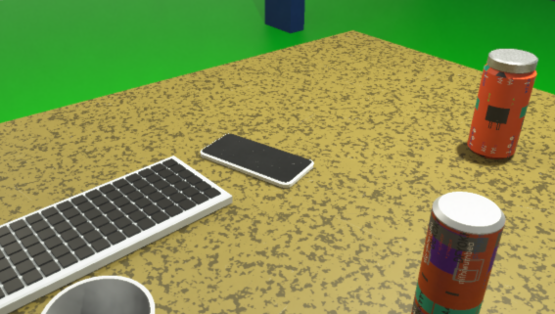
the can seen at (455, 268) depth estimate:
43 centimeters
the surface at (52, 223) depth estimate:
58 centimeters
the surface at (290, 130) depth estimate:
83 centimeters
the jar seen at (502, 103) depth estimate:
71 centimeters
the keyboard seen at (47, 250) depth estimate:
55 centimeters
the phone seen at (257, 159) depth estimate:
73 centimeters
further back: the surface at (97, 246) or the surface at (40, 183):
the surface at (40, 183)
